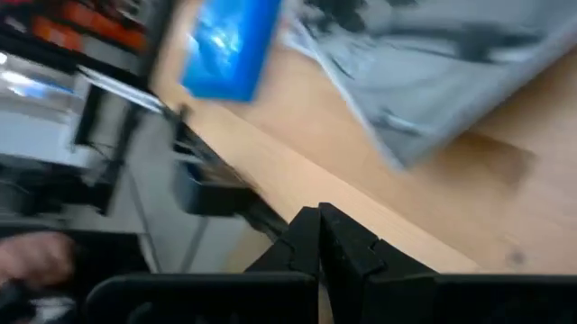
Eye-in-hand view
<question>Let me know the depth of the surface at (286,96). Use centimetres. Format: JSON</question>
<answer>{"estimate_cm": 23.4}</answer>
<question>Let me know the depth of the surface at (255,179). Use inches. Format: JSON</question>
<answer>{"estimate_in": 9.5}</answer>
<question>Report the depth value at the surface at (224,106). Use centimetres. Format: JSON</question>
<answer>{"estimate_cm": 31.0}</answer>
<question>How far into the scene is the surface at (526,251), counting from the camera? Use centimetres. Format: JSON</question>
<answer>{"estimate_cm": 10.6}</answer>
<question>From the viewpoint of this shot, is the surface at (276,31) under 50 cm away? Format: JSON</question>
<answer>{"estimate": true}</answer>
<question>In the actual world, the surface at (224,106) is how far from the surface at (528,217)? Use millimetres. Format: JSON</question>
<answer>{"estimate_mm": 268}</answer>
